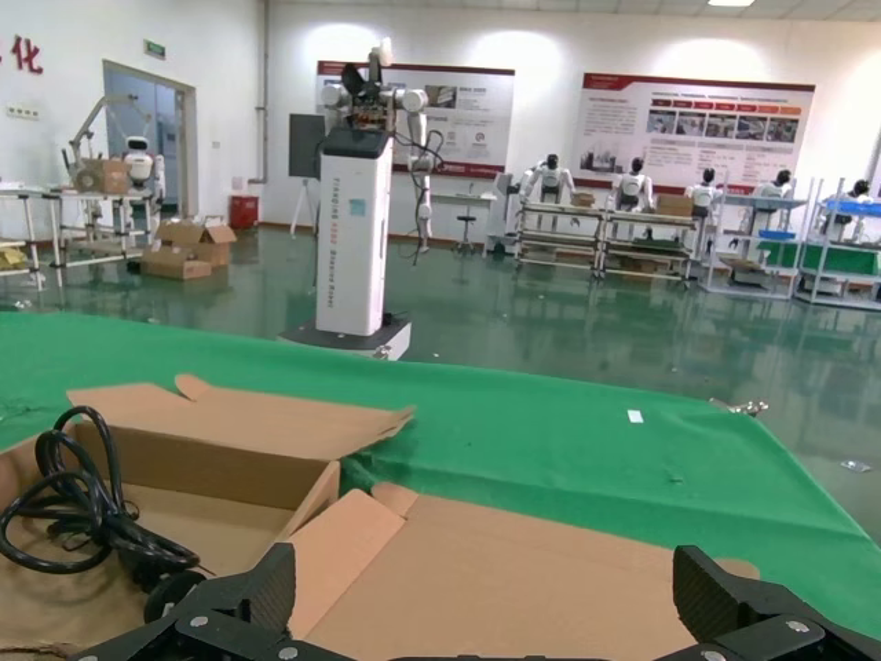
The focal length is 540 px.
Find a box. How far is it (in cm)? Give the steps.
Position in the image: (671, 205)
Edges: (657, 203), (691, 207)
Size in pixels = sqrt((691 - 657)^2 + (207 - 203)^2) = 34 px
Physical size: about 35.1 cm
Distance from the camera = focal length * physical size / size in pixels = 540 * 35.1 / 34 = 557.5 cm
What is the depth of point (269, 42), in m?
6.652
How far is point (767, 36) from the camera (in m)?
5.743
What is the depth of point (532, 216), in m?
6.194
